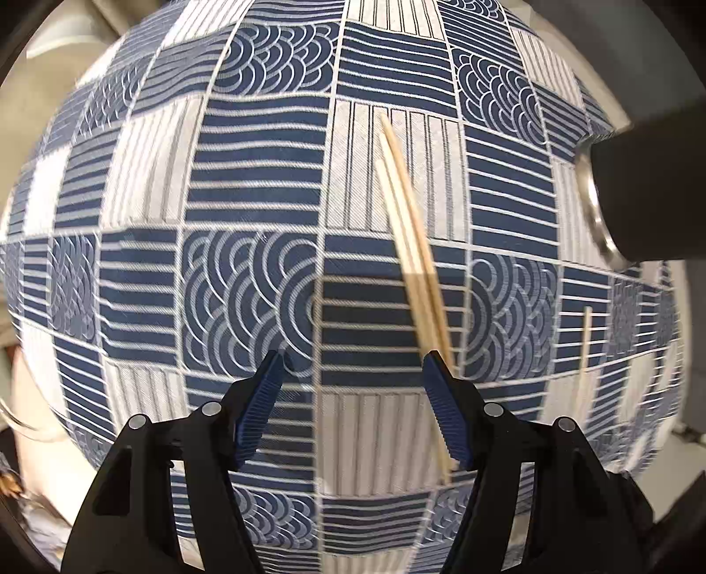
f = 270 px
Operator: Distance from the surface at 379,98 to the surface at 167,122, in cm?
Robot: About 13.3 cm
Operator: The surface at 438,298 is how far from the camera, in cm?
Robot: About 13.6 cm
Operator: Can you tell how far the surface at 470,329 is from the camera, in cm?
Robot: About 13.9 cm
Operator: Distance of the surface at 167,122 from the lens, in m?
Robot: About 0.118 m
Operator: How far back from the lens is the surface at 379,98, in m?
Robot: About 0.129 m
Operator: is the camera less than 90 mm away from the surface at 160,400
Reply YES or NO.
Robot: NO
